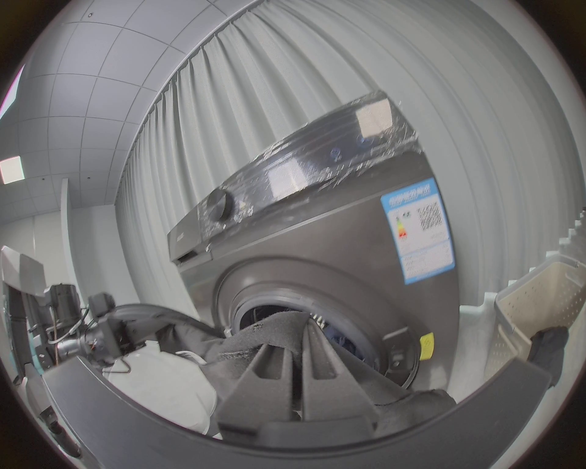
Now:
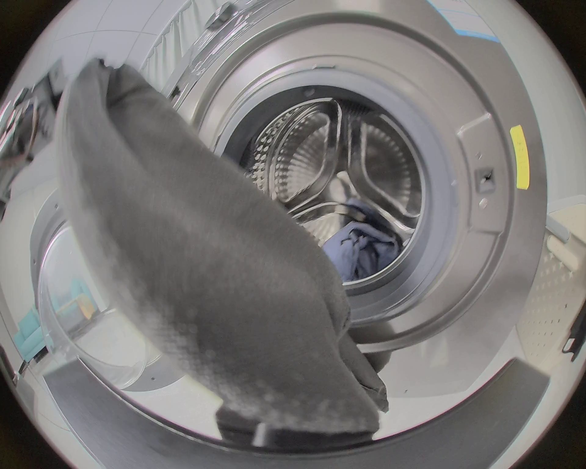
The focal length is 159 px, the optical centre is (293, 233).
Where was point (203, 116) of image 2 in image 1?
[223, 282]
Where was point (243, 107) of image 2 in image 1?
[256, 300]
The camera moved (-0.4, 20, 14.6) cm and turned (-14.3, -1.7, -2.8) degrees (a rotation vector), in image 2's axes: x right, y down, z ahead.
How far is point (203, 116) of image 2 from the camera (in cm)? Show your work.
Same point in image 1: (223, 282)
Lens distortion: too large to triangulate
Depth ~ 19.2 cm
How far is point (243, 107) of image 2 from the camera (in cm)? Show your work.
Same point in image 1: (256, 300)
Lens distortion: too large to triangulate
Depth ~ 15.6 cm
